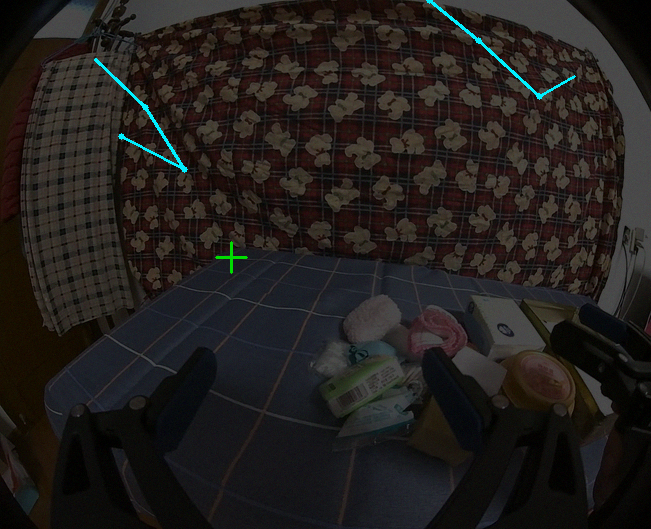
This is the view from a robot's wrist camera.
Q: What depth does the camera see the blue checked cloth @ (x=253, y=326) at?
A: ~33.5 cm
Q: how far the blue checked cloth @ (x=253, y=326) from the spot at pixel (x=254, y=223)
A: ~37.3 cm
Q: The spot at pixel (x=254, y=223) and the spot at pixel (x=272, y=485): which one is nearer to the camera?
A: the spot at pixel (x=272, y=485)
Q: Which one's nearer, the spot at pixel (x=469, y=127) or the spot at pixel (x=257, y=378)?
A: the spot at pixel (x=257, y=378)
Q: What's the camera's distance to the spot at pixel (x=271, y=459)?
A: ~16.1 cm
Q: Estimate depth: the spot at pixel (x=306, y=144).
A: ~49.6 cm
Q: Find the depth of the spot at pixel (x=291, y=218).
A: ~58.7 cm
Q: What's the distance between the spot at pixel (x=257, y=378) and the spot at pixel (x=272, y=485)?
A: ~12.2 cm
